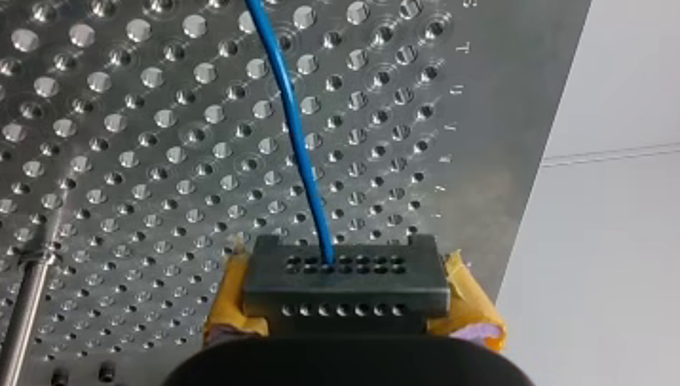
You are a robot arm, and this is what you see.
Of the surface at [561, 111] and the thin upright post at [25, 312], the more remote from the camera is the surface at [561, 111].
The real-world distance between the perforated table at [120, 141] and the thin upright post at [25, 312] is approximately 3.8 inches.
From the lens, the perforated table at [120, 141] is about 9.6 inches away.
